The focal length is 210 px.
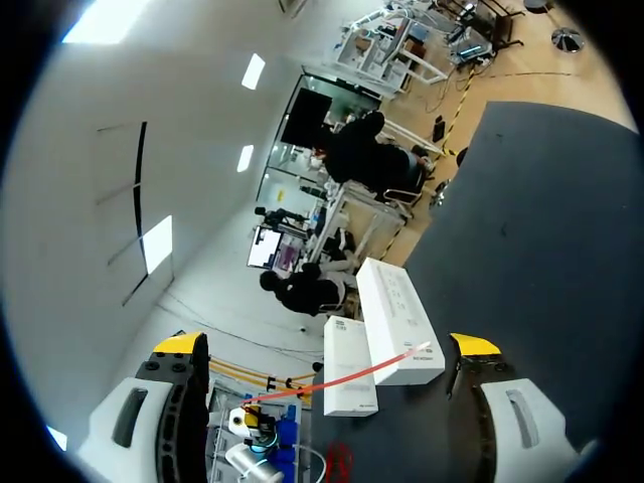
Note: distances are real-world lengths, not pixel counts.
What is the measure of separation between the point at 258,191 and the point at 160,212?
353.7 cm

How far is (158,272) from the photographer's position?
222.4cm

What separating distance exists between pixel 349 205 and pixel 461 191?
4.254 m

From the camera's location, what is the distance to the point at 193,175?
246.7 centimetres

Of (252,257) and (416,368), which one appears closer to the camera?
(416,368)

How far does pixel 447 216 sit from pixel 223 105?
325.7 centimetres

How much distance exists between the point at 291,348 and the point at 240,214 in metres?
3.899

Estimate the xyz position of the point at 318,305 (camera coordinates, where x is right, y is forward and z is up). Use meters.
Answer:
(-0.087, 1.989, -0.571)

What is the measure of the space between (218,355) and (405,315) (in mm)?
2601

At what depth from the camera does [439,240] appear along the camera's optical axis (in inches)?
15.97

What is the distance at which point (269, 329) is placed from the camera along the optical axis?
278.8cm

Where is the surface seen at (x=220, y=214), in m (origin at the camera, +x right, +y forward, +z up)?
(-2.320, 4.179, 0.680)

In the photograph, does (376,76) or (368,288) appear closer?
(368,288)

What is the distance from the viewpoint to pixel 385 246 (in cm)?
232.1

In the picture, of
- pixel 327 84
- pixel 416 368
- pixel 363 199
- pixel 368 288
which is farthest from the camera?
pixel 327 84

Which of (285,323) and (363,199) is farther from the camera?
(285,323)

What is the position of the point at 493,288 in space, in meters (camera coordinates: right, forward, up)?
(0.248, 0.241, -0.063)

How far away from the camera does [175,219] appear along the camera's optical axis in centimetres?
239.0

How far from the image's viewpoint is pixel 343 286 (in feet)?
6.815

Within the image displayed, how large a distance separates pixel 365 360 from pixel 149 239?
2534 millimetres

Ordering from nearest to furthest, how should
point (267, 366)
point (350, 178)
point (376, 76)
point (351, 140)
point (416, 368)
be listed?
1. point (416, 368)
2. point (351, 140)
3. point (350, 178)
4. point (267, 366)
5. point (376, 76)

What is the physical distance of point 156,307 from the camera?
217.4cm

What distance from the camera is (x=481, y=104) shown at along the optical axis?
1.146 m
